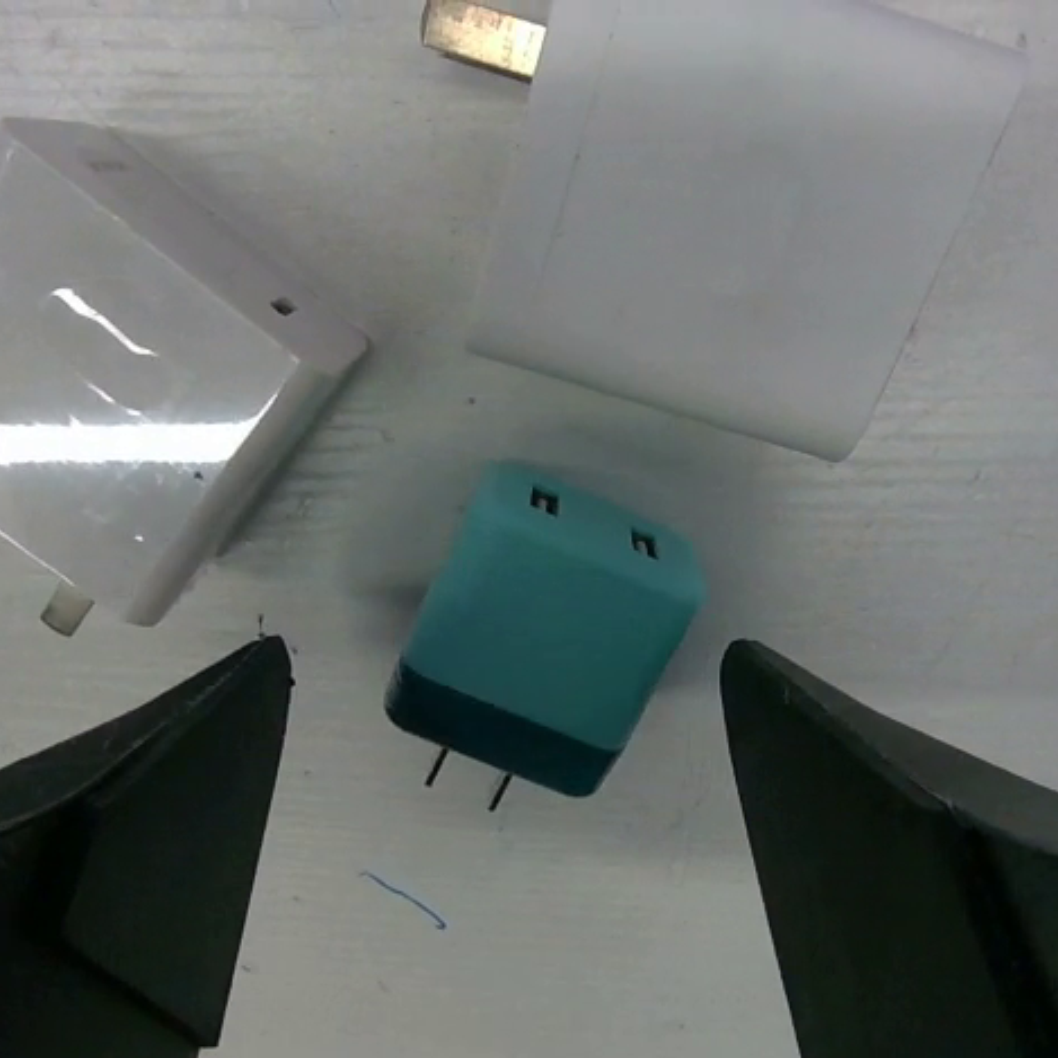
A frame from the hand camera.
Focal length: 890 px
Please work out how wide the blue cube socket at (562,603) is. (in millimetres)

38

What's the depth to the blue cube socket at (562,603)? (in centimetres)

13.6

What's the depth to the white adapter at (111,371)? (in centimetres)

12.4

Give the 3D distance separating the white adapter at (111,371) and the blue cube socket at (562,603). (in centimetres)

7.3

